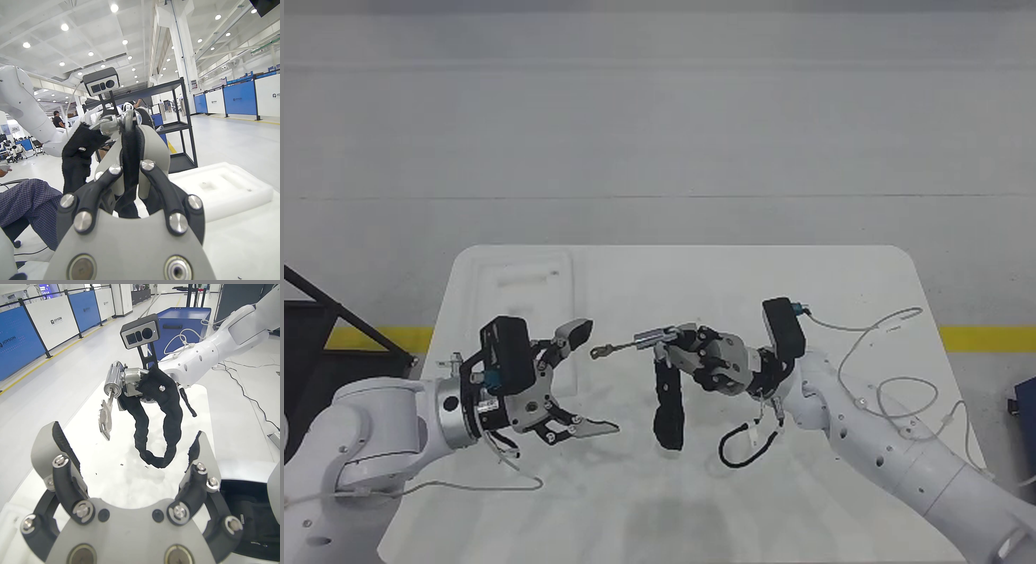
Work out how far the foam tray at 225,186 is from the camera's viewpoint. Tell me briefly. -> Depth: 0.41 m.
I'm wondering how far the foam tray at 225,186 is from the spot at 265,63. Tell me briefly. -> Close to 6.03 m.
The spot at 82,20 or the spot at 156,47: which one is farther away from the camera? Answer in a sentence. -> The spot at 156,47 sits farther back.
